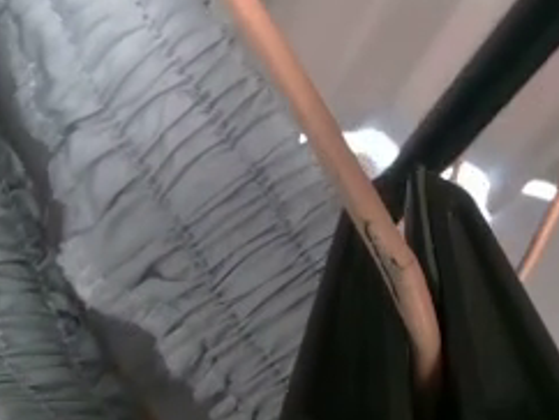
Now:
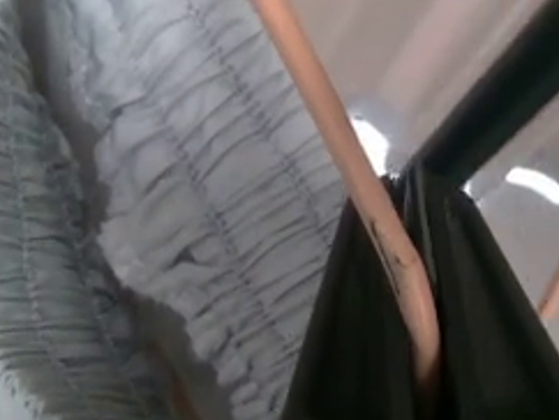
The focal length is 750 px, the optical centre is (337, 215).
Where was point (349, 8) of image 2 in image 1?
[368, 20]
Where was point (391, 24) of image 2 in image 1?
[408, 37]
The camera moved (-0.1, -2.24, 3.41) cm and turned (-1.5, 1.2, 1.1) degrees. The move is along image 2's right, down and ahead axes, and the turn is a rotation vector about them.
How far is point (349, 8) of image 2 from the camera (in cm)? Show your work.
Match in image 1: (368, 20)
Lens distortion: small
Without the rotation = (368, 20) rotated by (1.5, -1.2, -1.1) degrees = (348, -1)
Disparity in y = -1 − 8 = -9 px, too small to triangulate
Depth ≈ 110.3 cm
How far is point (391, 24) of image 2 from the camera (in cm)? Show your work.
Match in image 1: (408, 37)
Lens distortion: small
Without the rotation = (408, 37) rotated by (1.5, -1.2, -1.1) degrees = (389, 15)
Disparity in y = 15 − 24 = -9 px, too small to triangulate
Depth ≈ 114.3 cm
